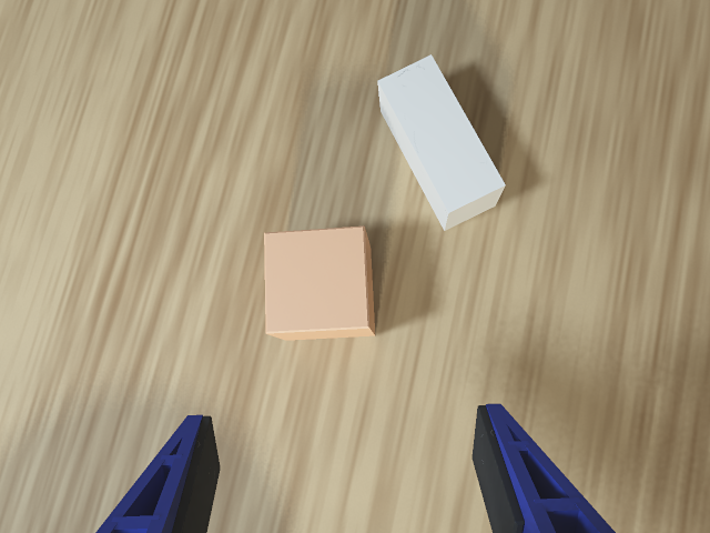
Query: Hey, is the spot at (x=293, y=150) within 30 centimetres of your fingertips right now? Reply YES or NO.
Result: YES
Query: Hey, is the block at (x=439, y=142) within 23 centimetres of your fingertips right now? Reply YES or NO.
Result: YES
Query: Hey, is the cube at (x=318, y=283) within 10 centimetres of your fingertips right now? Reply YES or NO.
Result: YES
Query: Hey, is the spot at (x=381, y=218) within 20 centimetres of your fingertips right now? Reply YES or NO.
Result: YES
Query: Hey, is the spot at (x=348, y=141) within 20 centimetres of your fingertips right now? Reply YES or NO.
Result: YES
